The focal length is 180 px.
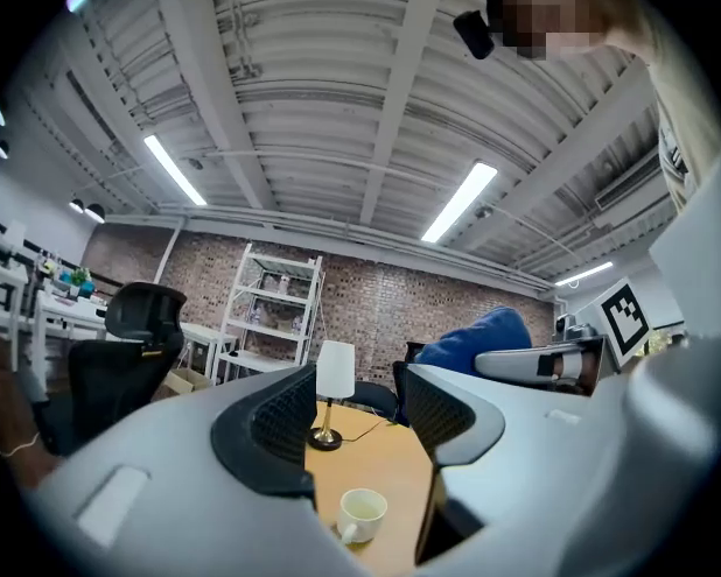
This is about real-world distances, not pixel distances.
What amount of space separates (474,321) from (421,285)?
1186 mm

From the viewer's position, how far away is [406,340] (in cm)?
255.0

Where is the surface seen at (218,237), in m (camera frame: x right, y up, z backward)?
(-2.487, 0.883, -2.516)

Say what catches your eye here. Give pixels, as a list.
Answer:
- mug [363,514]

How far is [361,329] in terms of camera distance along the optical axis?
2.501 m

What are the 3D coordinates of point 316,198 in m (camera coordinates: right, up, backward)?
(-0.650, 1.335, -2.392)

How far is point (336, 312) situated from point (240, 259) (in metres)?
1.786

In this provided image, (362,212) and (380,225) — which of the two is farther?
(380,225)

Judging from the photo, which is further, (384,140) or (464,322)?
(464,322)

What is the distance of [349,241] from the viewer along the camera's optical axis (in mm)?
2793

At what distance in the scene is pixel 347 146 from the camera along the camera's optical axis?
1529 millimetres

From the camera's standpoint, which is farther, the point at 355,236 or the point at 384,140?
the point at 355,236

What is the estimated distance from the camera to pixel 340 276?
2652 mm

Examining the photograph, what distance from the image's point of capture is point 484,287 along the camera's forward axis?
300.4cm

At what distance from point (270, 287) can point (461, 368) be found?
108.06 inches

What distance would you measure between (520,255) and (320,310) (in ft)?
12.129

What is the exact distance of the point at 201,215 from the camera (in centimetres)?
227.0

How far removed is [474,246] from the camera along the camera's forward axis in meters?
2.451
